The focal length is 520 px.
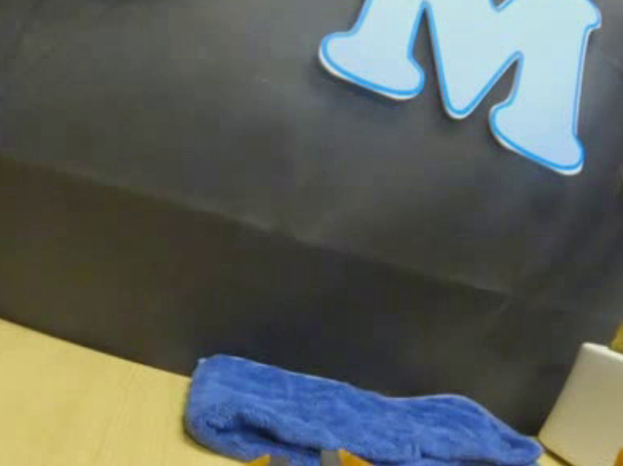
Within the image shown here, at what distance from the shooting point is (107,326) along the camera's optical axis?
1.633ft

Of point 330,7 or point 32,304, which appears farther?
point 330,7

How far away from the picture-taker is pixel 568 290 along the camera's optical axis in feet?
2.041

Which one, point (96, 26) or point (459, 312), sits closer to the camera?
point (96, 26)

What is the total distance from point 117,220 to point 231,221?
118 millimetres

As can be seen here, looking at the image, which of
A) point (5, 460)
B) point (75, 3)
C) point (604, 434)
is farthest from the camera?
point (604, 434)

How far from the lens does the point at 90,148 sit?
1.555ft

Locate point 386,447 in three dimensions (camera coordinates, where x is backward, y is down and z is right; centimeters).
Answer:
(-40.5, 21.3, 6.6)

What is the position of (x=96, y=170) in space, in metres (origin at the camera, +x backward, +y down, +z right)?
(-0.478, -0.072, -0.216)

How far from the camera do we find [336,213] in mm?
541

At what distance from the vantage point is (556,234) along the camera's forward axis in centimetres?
61.2

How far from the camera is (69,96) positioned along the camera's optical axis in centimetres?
46.4

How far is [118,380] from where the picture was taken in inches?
17.45

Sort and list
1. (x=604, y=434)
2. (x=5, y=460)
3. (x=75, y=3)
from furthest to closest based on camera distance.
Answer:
(x=604, y=434) > (x=75, y=3) > (x=5, y=460)

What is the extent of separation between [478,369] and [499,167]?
287 mm

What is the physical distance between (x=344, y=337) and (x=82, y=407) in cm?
29.7

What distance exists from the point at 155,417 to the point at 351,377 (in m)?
0.244

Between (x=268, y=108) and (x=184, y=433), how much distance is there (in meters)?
0.369

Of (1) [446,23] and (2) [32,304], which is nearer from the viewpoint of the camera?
(2) [32,304]

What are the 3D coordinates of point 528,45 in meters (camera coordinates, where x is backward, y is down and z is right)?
(-0.595, -0.285, 0.290)

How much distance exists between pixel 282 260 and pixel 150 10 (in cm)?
34.0

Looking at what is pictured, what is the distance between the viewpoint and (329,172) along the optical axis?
537 millimetres

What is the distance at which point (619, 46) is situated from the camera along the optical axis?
0.644 metres
